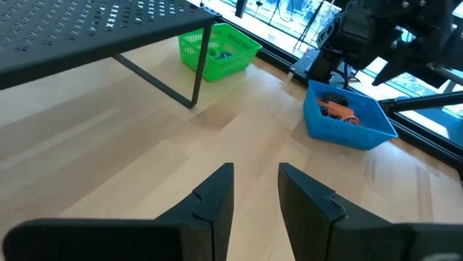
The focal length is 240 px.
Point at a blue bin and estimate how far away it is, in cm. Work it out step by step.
Position in the image: (364, 136)
Edge pixels: (303, 106), (393, 129)
Apparent span = √((393 − 303)² + (129 − 106)²) = 93 px
True span ≈ 16.3 cm
Distance = focal length × true span ÷ apparent span = 240 × 16.3 ÷ 93 = 42.1 cm
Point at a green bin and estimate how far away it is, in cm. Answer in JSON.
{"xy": [234, 42], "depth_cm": 54.9}
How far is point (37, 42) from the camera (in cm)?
16.4
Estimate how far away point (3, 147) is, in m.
0.26
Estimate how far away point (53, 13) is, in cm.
19.6
